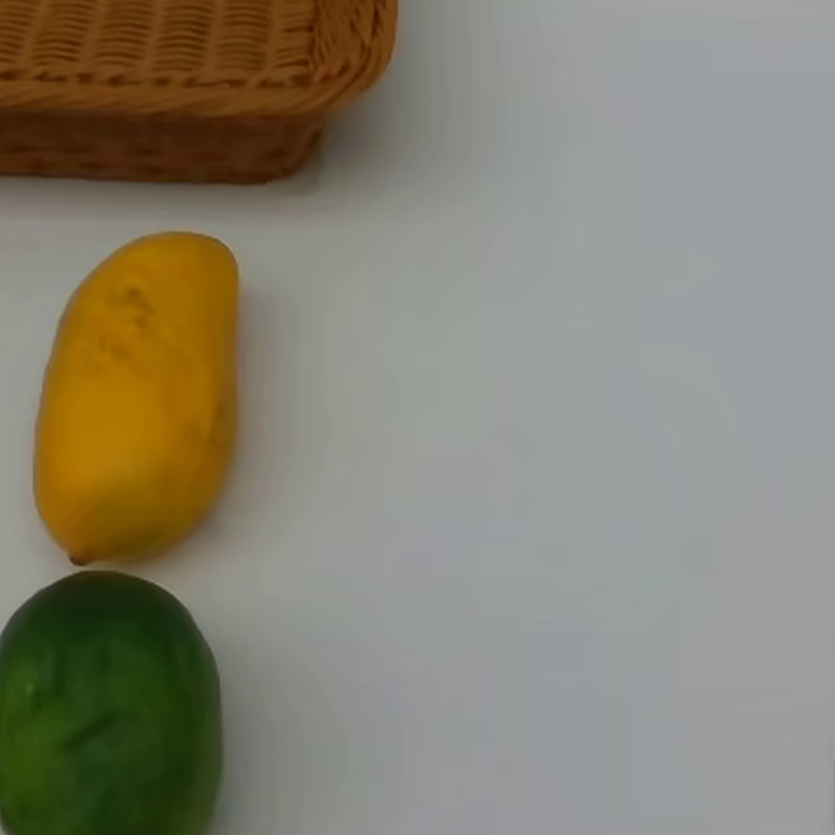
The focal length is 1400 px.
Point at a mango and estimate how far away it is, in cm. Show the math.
Location: (136, 389)
Endpoints: (43, 397), (237, 397)
Apparent size = 237 − 43 = 194 px
Actual size ≈ 5.8 cm
Distance from the camera = focal length × actual size / apparent size = 1400 × 5.8 / 194 = 41.9 cm
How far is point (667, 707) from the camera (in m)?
0.397
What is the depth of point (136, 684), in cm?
33.1
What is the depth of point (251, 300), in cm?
49.4
